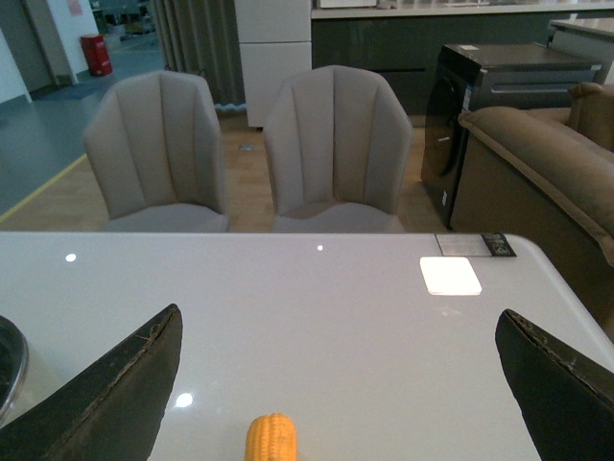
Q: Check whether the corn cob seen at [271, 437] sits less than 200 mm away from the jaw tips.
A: No.
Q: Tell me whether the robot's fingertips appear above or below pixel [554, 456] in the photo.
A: Above.
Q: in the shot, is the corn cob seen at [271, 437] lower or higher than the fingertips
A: Lower.
